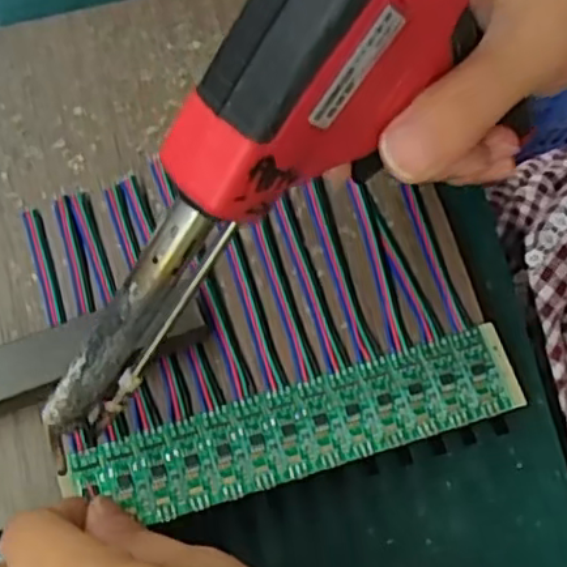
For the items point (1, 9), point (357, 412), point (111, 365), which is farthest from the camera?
point (1, 9)

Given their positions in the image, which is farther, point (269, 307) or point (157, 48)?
point (157, 48)

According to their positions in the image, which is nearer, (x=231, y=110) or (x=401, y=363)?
(x=231, y=110)

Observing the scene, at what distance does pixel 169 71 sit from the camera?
1.100 feet

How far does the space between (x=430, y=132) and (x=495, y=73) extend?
0.023 meters

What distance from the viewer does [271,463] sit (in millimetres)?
276

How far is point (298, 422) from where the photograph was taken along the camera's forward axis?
0.282 metres

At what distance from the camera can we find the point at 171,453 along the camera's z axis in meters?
0.276

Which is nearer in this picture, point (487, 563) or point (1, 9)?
point (487, 563)

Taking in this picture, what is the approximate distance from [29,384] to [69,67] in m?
0.139

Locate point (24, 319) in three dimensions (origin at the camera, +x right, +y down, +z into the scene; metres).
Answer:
(-0.097, 0.014, 0.293)

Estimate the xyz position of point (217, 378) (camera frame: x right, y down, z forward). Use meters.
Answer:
(-0.024, 0.035, 0.288)

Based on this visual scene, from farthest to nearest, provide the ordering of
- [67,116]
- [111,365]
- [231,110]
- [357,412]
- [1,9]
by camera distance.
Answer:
[1,9]
[67,116]
[357,412]
[111,365]
[231,110]

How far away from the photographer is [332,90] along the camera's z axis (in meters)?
0.205

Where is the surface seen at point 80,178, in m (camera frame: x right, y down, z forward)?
(-0.080, -0.041, 0.314)

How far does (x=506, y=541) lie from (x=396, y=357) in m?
0.084

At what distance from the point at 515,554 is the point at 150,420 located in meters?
0.148

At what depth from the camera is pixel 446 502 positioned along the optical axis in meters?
0.304

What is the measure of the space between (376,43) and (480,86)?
0.044 meters

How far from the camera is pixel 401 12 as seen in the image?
0.662ft

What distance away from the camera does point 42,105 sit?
1.068 ft

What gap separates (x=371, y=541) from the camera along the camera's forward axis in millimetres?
298

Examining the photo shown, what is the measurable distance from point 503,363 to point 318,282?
7.4 centimetres
